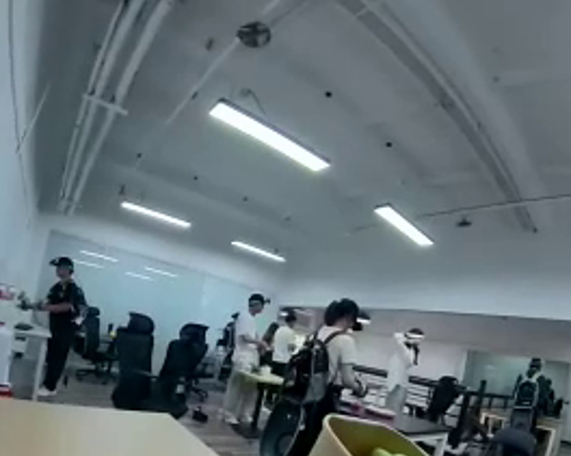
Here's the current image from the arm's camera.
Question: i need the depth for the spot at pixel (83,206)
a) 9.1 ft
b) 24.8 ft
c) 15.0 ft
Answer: c

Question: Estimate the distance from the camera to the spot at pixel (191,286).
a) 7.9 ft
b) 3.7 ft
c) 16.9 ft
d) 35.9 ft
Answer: c

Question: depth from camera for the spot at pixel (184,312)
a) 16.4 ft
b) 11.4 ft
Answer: a

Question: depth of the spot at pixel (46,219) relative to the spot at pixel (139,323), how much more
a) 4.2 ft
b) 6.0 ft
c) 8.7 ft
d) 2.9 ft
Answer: b

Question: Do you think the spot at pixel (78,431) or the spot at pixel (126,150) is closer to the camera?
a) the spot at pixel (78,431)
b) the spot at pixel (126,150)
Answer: a

